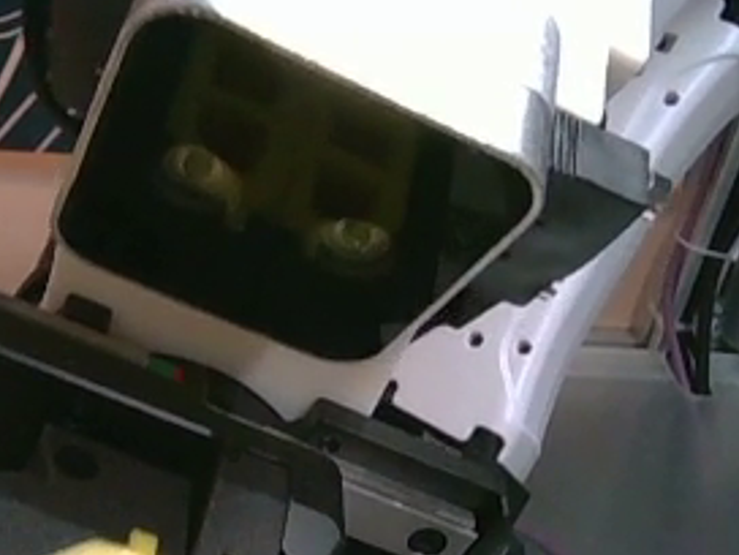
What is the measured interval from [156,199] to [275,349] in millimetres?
30

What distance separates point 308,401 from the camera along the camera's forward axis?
6.01 inches

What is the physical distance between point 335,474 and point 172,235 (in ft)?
0.137

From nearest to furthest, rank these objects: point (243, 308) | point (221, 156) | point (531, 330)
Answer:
1. point (221, 156)
2. point (243, 308)
3. point (531, 330)

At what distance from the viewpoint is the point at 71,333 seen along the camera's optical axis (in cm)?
13.9

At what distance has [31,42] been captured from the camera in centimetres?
20.0

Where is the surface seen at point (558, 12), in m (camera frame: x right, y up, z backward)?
(0.019, 0.027, -0.121)

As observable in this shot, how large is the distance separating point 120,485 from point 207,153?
1.72 inches

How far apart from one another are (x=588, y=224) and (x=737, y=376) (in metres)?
0.698

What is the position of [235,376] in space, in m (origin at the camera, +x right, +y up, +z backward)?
(-0.019, -0.014, -0.150)

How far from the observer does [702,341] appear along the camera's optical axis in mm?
771

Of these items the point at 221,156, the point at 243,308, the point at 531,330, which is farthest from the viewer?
the point at 531,330

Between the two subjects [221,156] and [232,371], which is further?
[232,371]

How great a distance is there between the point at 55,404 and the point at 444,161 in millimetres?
61

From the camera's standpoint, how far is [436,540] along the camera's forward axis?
6.53 inches

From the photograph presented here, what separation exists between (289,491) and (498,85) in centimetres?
6.0

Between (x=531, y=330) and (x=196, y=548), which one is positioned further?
(x=531, y=330)

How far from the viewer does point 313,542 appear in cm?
13.5

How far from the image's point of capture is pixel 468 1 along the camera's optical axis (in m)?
0.110

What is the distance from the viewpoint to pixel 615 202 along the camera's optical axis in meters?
0.114

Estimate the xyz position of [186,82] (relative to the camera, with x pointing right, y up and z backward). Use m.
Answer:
(-0.018, 0.018, -0.104)

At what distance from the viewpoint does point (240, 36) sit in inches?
3.84

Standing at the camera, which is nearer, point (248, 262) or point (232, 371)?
point (248, 262)
